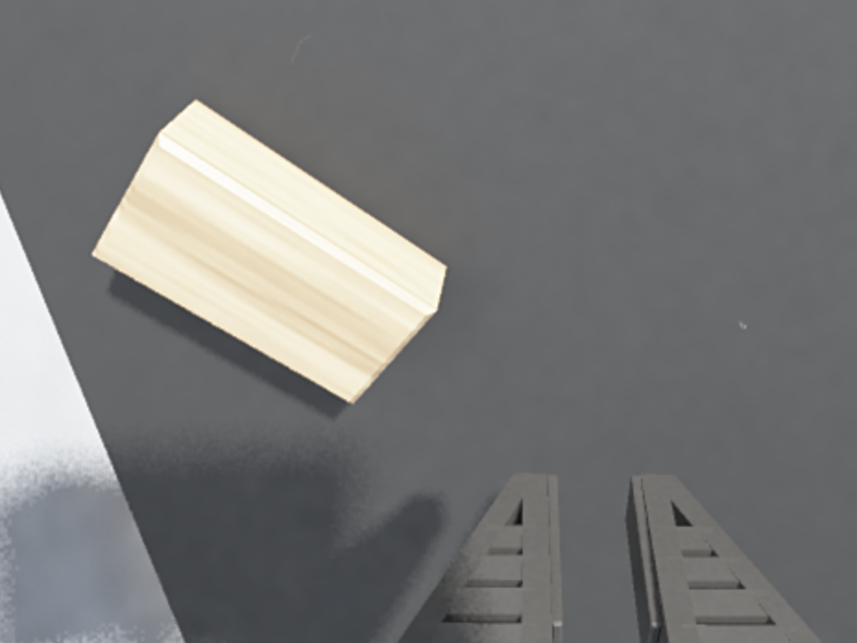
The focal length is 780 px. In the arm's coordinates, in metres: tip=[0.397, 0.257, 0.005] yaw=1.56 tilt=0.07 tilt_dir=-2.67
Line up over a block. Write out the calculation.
Block: pixel (270, 254)
Going straight down, the gripper lands at: (583, 333)
Error right in the image: about -0.049 m
Error up in the image: about 0.024 m
Image right, in the arm's axes = (cos(yaw), sin(yaw)) = (cos(1.56), sin(1.56)) = (0.011, 1.000)
Image up, in the arm's axes = (-sin(yaw), cos(yaw)) = (-1.000, 0.011)
Move = error right * image right + error up * image up = -0.049 * (0.011, 1.000) + 0.024 * (-1.000, 0.011) = (-0.025, -0.049) m
New position = tip + move = (0.397, 0.257) + (-0.025, -0.049) = (0.372, 0.208) m
Length of the move = sqrt((-0.025)^2 + (-0.049)^2) = 0.055 m
Lined up before moving (within 0.02 m)? 0.055 >= 0.02, so no
